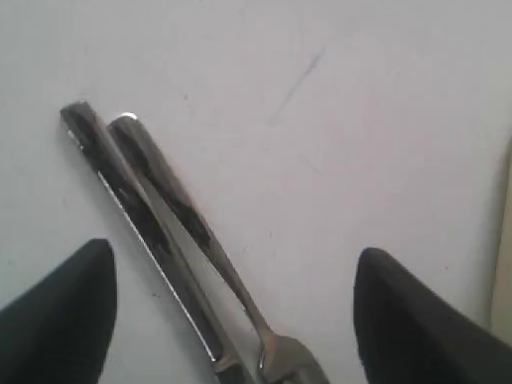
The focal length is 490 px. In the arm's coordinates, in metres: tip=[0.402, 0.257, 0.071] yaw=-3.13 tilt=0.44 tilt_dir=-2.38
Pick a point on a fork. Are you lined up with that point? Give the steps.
Fork: at (228, 274)
Where the gripper would land: (189, 252)
Offset right in the picture ≈ 0.016 m
Offset up in the picture ≈ -0.010 m
Picture right, in the arm's axes = (cos(yaw), sin(yaw)) = (cos(-3.13), sin(-3.13)) = (-1.000, -0.012)
Picture up, in the arm's axes = (-sin(yaw), cos(yaw)) = (0.012, -1.000)
Move = offset right · picture right + offset up · picture up = 0.016 · (-1.000, -0.012) + (-0.010) · (0.012, -1.000) = (-0.016, 0.010) m
Goal = tip + move = (0.402, 0.257) + (-0.016, 0.010) = (0.386, 0.267) m
Length of the move = √((-0.016)² + 0.010²) = 0.019 m
Lined up (within 0.02 m)? 0.019 < 0.02, so yes
